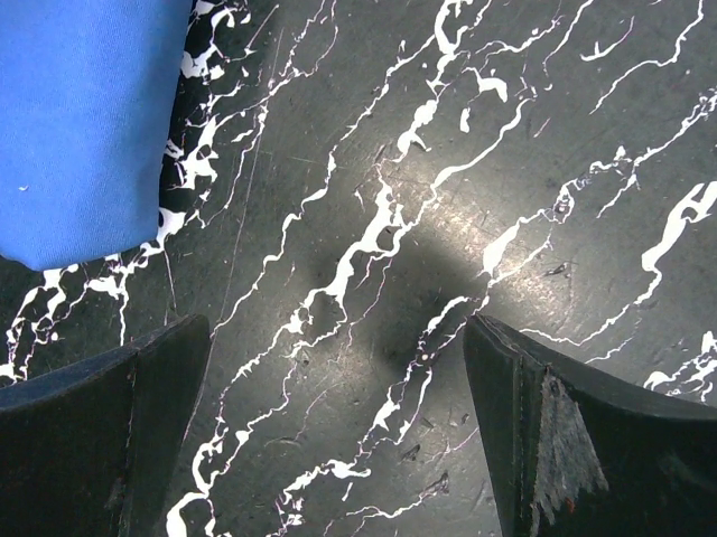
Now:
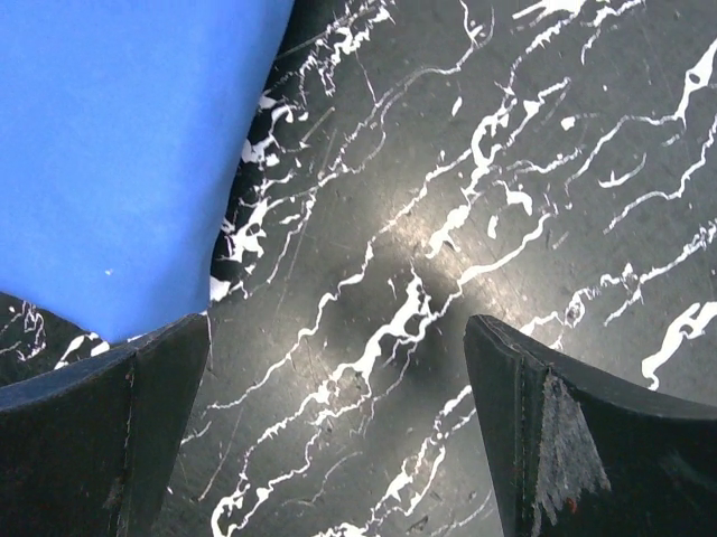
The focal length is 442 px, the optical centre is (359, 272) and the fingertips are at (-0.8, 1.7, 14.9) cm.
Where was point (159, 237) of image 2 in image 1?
[78, 148]
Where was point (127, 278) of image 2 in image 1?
[46, 195]
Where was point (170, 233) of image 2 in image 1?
[95, 148]
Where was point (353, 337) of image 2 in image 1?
[322, 258]
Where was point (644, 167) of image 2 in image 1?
[632, 32]
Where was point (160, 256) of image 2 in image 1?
[83, 170]
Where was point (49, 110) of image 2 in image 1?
out of view
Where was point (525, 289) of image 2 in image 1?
[507, 186]
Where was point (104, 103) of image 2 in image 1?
out of view
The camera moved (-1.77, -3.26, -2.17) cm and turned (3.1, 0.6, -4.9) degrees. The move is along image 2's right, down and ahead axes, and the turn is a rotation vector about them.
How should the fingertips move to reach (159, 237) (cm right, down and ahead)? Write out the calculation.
In image 1: (78, 148)
Lens distortion: small
Without the rotation = (78, 148) rotated by (-3.1, -0.6, 4.9) degrees = (86, 149)
Shift in y = 149 - 237 = -88 px
Pixels from centre = 149 - 272 = -123 px
Depth = (focal length * move down - pixels from centre * move ahead) / shift = (442 * (-3.26) - (-123) * (-2.17)) / (-88) = (-1440.92 - 266.91) / (-88) = -1707.83 / (-88) = 19.4 cm
Right of the camera = (x - centre x) * depth / focal length = (159 - 359) * 19.4 / 442 = -8.8 cm
Down from the camera = (y - centre y) * depth / focal length = (237 - 272) * 19.4 / 442 = -1.5 cm
Offset = (right, down, depth) - fingertips = (-8.8, -1.5, 19.4) - (-0.8, 1.7, 14.9) = (-8.0, -3.2, 4.5) cm
Is that point where the fingertips would close? no
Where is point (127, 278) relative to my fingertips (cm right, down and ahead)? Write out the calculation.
In image 1: (46, 195)
Lens distortion: small
Without the rotation = (46, 195) rotated by (-3.1, -0.6, 4.9) degrees = (49, 192)
Shift in y = 192 - 278 = -86 px
Pixels from centre = 192 - 272 = -80 px
Depth = (focal length * move down - pixels from centre * move ahead) / shift = (442 * (-3.26) - (-80) * (-2.17)) / (-86) = (-1440.92 - 173.6) / (-86) = -1614.52 / (-86) = 18.8 cm
Right of the camera = (x - centre x) * depth / focal length = (127 - 359) * 18.8 / 442 = -9.9 cm
Down from the camera = (y - centre y) * depth / focal length = (278 - 272) * 18.8 / 442 = 0.3 cm
Offset = (right, down, depth) - fingertips = (-9.9, 0.3, 18.8) - (-0.8, 1.7, 14.9) = (-9.1, -1.4, 3.9) cm
Is that point where the fingertips would close? no
